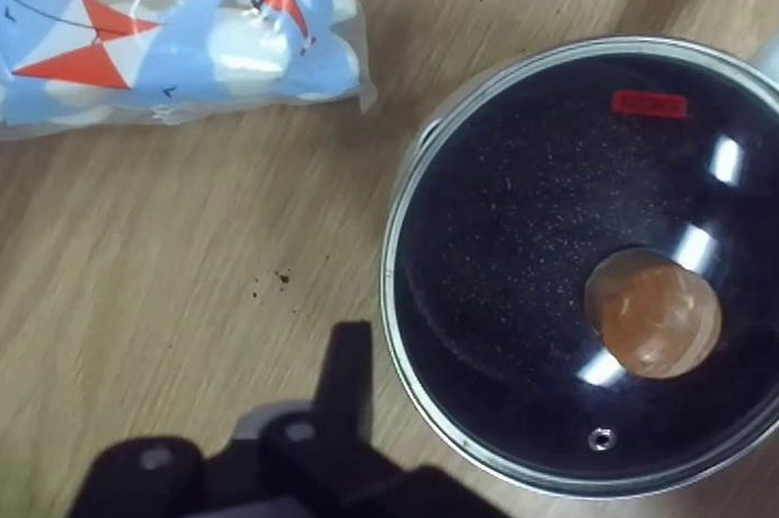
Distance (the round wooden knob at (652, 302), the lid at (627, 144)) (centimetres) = 6
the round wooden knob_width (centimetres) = 4
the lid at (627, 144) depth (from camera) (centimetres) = 27
